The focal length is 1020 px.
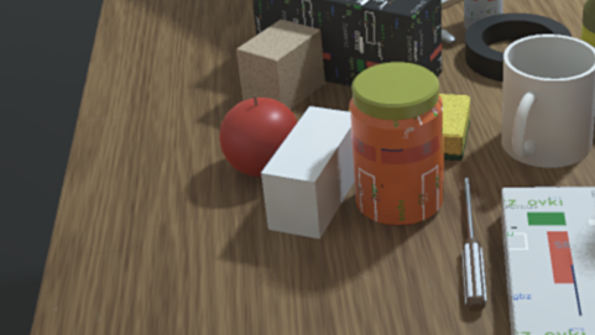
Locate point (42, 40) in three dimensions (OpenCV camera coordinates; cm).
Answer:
(-65.7, -33.1, 270.0)

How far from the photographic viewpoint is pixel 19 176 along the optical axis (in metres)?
2.19

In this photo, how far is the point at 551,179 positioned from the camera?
0.88m

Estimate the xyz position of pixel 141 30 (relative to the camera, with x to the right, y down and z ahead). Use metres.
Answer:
(-0.177, -0.157, 1.181)

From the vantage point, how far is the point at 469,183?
2.867ft

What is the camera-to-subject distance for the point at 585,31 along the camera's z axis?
0.93 metres

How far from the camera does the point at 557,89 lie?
850 mm

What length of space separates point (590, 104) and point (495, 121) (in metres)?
0.11

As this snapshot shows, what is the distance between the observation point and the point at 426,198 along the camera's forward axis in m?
0.83

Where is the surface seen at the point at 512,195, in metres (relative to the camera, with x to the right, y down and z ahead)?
(0.174, 0.023, 0.821)

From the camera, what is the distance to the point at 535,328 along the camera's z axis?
2.288 ft

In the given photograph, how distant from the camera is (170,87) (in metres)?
1.07

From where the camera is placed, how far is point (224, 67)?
3.590ft
